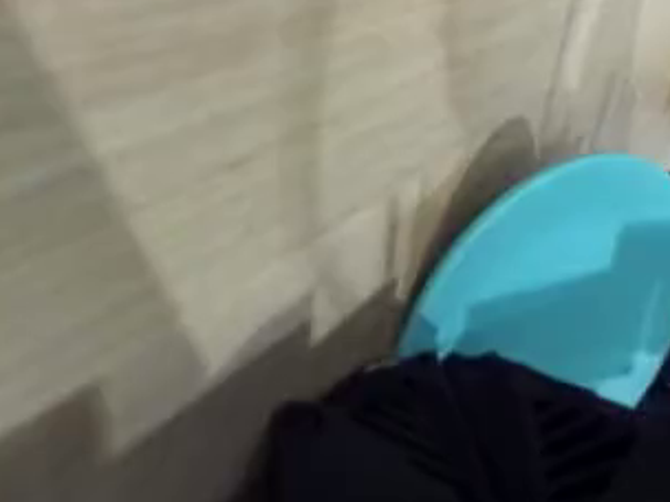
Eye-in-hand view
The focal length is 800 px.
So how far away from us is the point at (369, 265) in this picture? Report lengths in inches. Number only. 6.7
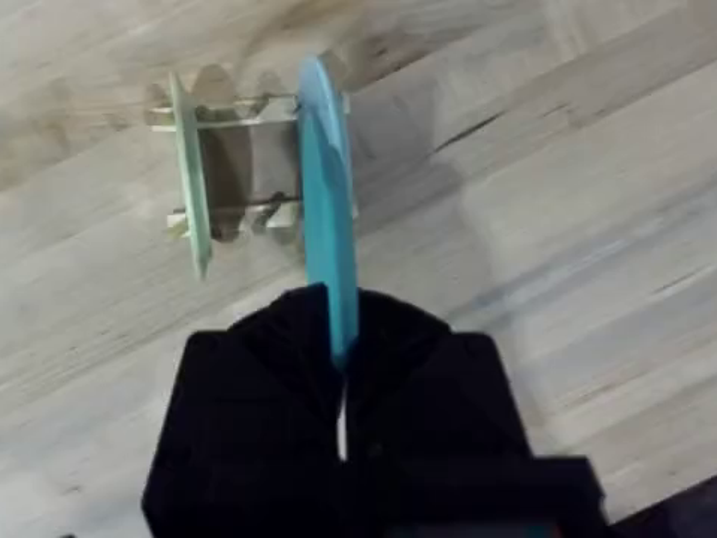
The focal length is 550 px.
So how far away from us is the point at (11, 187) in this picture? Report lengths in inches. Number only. 13.9
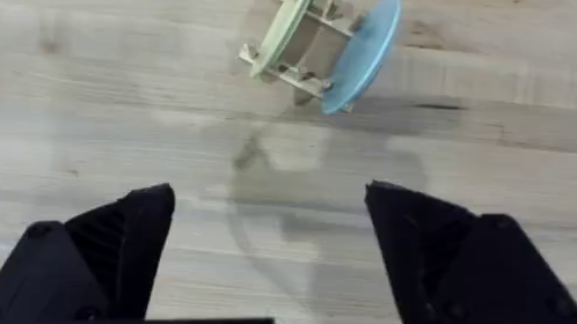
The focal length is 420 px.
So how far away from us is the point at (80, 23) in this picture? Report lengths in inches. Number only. 16.7
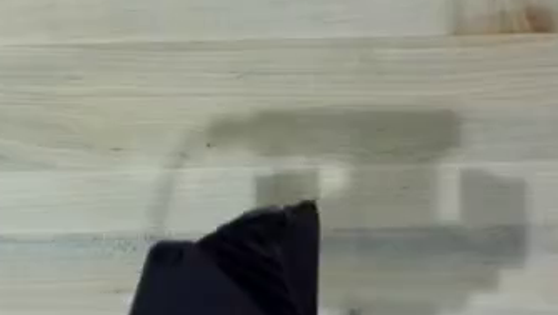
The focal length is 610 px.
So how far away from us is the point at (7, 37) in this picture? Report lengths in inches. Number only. 18.0
